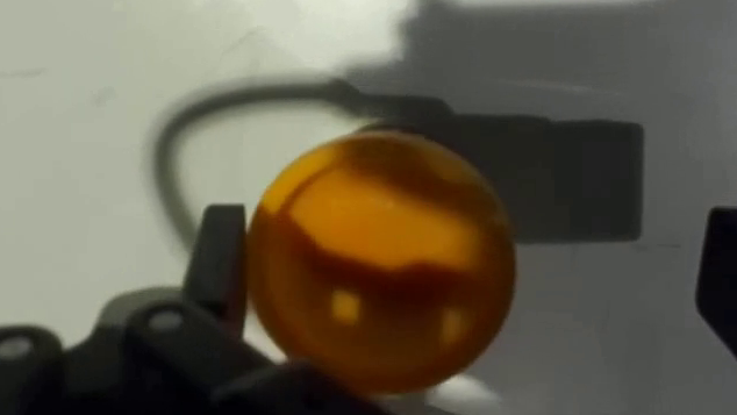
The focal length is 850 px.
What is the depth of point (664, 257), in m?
0.207
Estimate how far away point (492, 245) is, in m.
0.167
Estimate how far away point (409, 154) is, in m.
0.171
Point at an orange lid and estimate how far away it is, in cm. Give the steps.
Pixel: (377, 240)
Edges: (262, 197), (501, 321)
Size in pixels = sqrt((501 - 262)**2 + (321 - 197)**2) = 269 px
True size ~ 5.4 cm
Distance = focal length * true size / size in pixels = 850 * 5.4 / 269 = 17.1 cm
